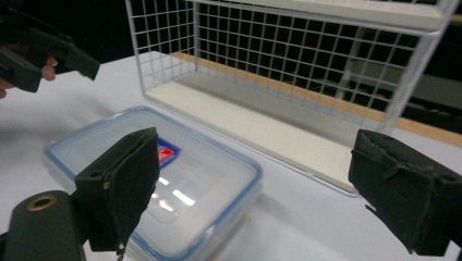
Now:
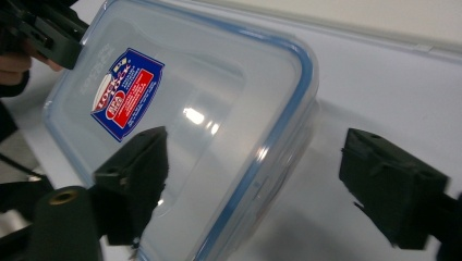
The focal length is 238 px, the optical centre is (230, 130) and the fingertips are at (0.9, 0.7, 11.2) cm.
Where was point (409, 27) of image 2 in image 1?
[302, 160]
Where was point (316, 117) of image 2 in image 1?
[252, 207]
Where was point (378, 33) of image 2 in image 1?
[287, 160]
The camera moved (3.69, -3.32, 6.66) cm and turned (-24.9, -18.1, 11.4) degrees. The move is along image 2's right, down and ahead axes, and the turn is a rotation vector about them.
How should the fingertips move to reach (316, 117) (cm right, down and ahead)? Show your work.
Match in image 1: (252, 207)
Lens distortion: small
Corrected for the turn = (252, 207) rotated by (24.9, 18.1, -11.4) degrees = (336, 89)
Disparity in y = 89 − 117 = -28 px
Pixels from centre = 89 − 130 = -41 px
Depth = (focal length × move down − pixels from centre × move ahead) / disparity = (238 × (-3.32) − (-41) × 6.66) / (-28) = (-790.16 − (-273.06)) / (-28) = -517.1 / (-28) = 18.5 cm
Right of the camera = (x − centre x) × depth / focal length = (316 − 230) × 18.5 / 238 = 6.7 cm
Down from the camera = (y − centre y) × depth / focal length = (117 − 130) × 18.5 / 238 = -1.0 cm
From the fingertips = (right, down, depth) − fingertips = (6.7, -1.0, 18.5) − (0.9, 0.7, 11.2) = (5.8, -1.7, 7.3) cm
Is that point where the fingertips would close? no
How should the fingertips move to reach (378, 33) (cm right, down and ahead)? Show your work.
Match in image 1: (287, 160)
Lens distortion: small
Corrected for the turn = (287, 160) rotated by (24.9, 18.1, -11.4) degrees = (378, 27)
Disparity in y = 27 − 33 = -6 px, too small to triangulate
Depth ≈ 19.8 cm
Right of the camera ≈ 12.5 cm
Down from the camera ≈ -8.2 cm
From the fingertips = (right, down, depth) − fingertips = (12.5, -8.2, 19.8) − (0.9, 0.7, 11.2) = (11.6, -8.9, 8.6) cm
Is that point where the fingertips would close? no
